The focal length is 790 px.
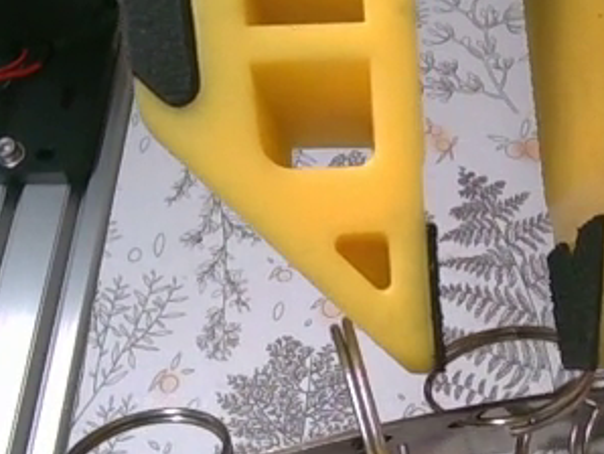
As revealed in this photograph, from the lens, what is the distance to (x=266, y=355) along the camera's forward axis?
1.062ft

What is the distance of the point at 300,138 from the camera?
3.44 inches

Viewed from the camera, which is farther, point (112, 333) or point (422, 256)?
point (112, 333)

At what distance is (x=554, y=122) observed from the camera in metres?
0.10

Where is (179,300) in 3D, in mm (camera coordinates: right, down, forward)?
(-51, 31, 341)

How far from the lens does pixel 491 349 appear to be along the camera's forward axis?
31.4 cm

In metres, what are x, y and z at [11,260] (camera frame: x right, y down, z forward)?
(-0.126, 0.015, 0.361)

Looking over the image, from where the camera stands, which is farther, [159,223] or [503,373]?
[159,223]

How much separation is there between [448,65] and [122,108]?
16.2cm

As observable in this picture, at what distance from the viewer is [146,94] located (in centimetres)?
7.5

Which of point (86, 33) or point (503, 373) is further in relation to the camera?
point (86, 33)

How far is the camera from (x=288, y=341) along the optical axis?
0.33m

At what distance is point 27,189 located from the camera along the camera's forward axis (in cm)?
38.0

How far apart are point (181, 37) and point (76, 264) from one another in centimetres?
30.0

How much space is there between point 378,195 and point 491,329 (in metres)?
0.24

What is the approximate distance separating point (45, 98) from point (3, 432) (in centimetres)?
15.8

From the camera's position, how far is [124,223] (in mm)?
363

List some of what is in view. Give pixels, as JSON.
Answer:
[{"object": "keyring", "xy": [367, 416]}]
